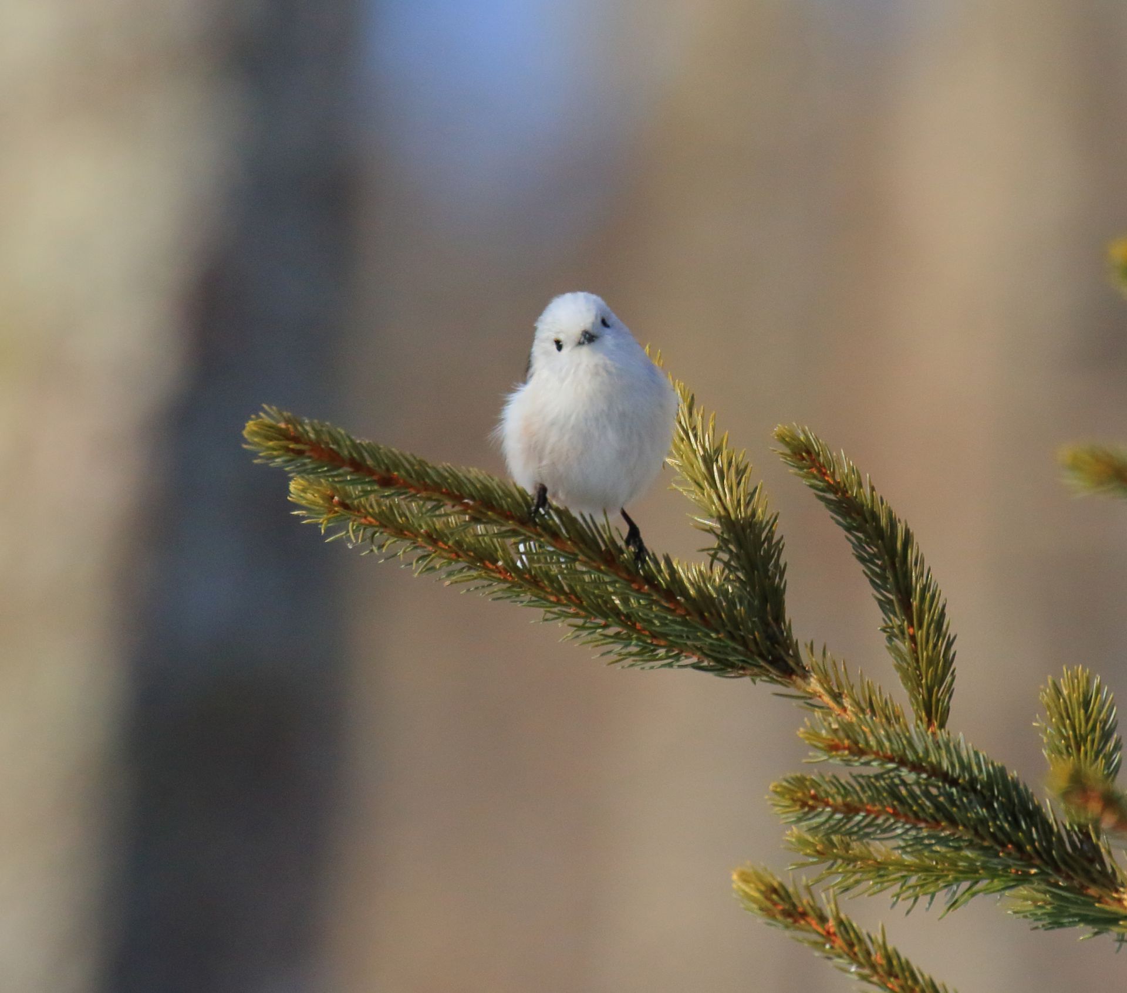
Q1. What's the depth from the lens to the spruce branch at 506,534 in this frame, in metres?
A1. 0.405 meters

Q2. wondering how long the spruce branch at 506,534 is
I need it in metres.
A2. 0.175 meters

